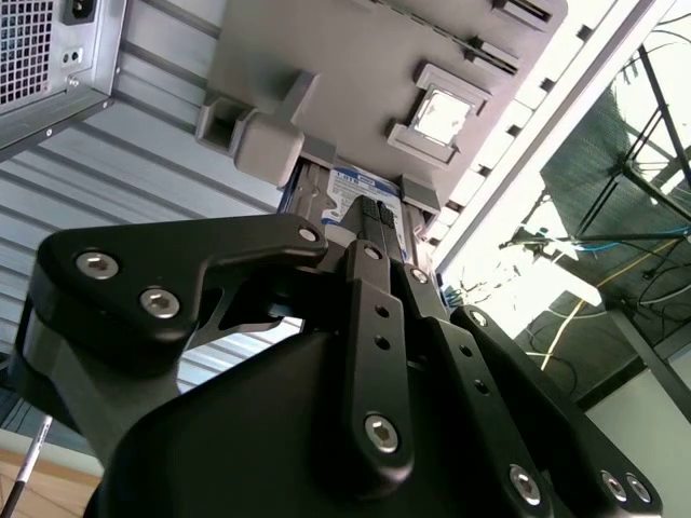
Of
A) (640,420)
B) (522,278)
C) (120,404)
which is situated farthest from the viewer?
(640,420)

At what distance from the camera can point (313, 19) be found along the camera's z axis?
0.303m

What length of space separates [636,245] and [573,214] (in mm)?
245

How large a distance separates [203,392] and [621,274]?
1624 mm

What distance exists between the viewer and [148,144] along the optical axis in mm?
365

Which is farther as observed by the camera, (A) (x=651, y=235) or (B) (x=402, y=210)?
(A) (x=651, y=235)

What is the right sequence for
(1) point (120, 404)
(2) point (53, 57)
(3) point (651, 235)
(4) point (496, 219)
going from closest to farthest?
(1) point (120, 404) → (2) point (53, 57) → (4) point (496, 219) → (3) point (651, 235)

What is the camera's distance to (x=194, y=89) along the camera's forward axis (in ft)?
1.109

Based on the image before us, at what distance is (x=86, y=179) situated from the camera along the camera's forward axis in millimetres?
386

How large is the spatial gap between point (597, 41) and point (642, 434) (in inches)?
65.94

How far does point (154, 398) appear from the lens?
0.068m

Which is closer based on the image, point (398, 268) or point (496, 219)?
point (398, 268)

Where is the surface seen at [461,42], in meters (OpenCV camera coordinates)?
(0.082, -0.151, 0.298)

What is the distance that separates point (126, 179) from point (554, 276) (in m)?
1.348

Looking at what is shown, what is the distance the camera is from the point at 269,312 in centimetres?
11.3

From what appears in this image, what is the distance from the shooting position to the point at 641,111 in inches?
44.25

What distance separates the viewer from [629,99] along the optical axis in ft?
3.640

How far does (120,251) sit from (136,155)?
1.114 feet

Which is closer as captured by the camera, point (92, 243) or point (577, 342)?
point (92, 243)

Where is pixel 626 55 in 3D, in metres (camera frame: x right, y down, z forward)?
(0.208, -0.149, 0.312)

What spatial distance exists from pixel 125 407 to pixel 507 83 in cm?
33.6

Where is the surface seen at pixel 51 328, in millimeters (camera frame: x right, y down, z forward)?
(-48, 12, 70)

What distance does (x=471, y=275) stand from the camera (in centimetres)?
142.9
